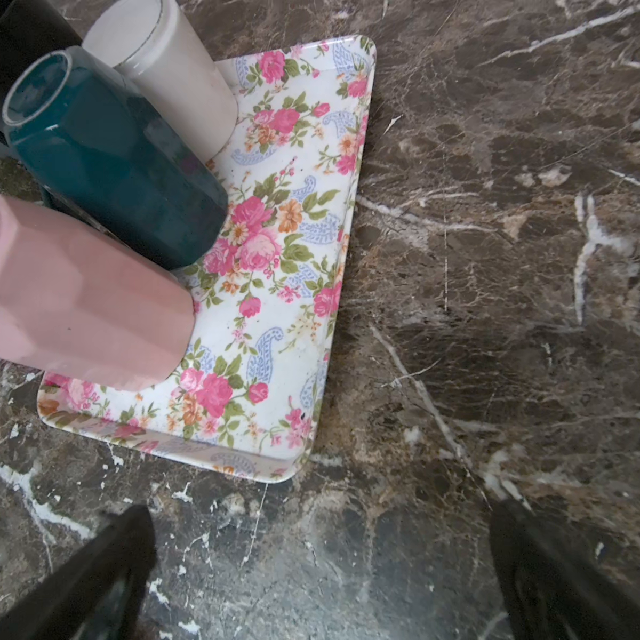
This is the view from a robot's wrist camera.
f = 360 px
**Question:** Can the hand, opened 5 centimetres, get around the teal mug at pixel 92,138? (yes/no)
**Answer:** No

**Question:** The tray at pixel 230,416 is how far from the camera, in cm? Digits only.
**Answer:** 21.9

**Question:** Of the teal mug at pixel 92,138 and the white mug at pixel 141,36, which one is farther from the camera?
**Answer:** white mug

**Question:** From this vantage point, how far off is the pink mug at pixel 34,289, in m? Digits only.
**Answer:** 0.160

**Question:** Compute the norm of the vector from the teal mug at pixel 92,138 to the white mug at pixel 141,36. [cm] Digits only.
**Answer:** 9.5

